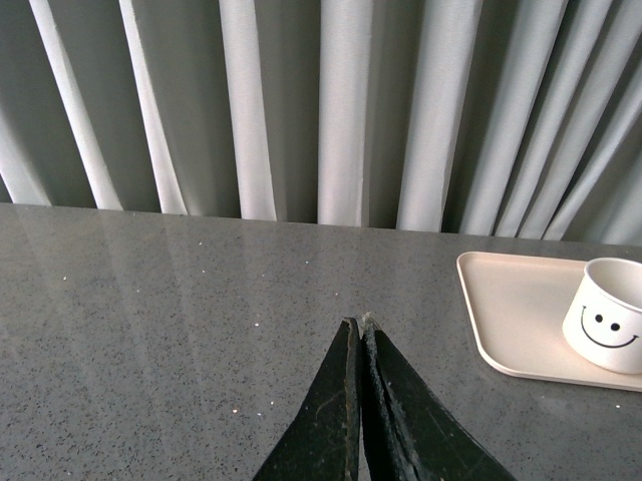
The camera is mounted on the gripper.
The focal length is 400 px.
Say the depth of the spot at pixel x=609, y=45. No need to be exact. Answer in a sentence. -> The camera is 47 cm from the spot at pixel x=609, y=45.
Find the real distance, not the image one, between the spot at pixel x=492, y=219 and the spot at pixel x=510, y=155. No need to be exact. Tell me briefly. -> Looks like 11 cm.
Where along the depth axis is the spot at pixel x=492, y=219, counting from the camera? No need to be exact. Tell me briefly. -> Approximately 63 cm.
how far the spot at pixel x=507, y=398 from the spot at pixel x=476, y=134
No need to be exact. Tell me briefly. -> Around 38 cm.
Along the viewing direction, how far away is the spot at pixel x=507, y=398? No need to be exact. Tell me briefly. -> 38 cm.
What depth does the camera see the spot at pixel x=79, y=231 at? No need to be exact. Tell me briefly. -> 63 cm or so.
